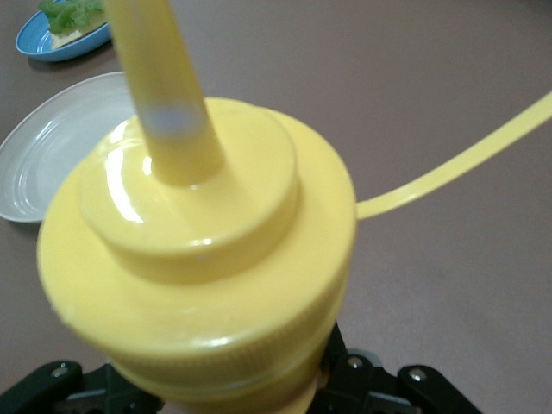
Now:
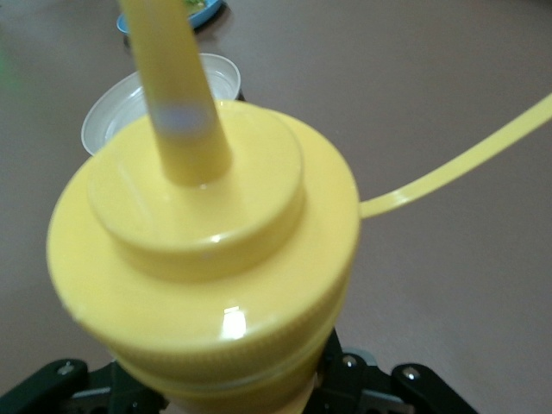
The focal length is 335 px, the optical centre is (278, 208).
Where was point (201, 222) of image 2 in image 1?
moved
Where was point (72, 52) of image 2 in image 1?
out of view
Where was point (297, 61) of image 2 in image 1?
[227, 68]
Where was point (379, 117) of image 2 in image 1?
[324, 125]
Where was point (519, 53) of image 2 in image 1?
[459, 36]
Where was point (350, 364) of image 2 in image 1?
on the gripper
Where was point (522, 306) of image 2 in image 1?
[507, 333]
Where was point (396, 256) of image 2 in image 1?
[365, 292]
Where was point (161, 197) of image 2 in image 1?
moved
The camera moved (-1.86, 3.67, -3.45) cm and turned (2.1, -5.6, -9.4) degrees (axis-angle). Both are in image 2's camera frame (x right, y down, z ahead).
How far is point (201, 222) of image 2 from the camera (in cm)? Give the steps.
In image 1: it moved, so can't triangulate
Depth by eye: about 6.2 cm
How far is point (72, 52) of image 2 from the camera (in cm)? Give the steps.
In image 1: out of view, so can't triangulate
Depth by eye: about 61.8 cm
